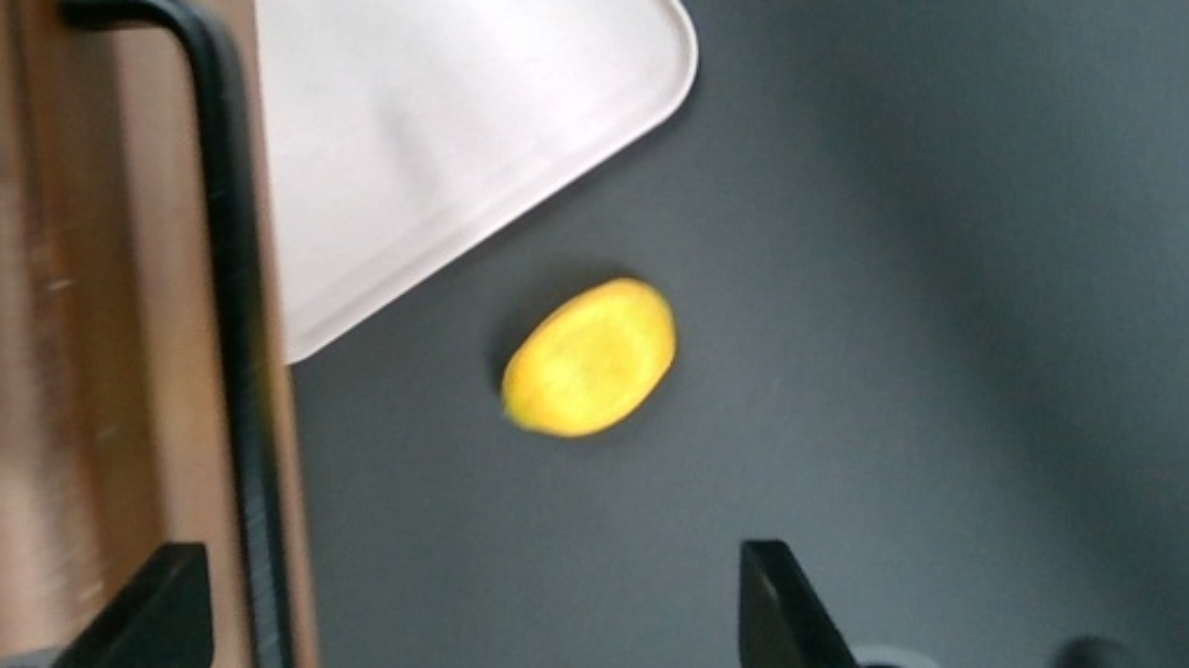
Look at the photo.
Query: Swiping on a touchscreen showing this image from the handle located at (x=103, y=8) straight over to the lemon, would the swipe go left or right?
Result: right
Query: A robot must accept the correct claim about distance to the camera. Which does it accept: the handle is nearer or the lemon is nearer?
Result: the handle is nearer
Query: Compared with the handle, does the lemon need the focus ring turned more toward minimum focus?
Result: no
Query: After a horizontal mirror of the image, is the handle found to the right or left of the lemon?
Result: right
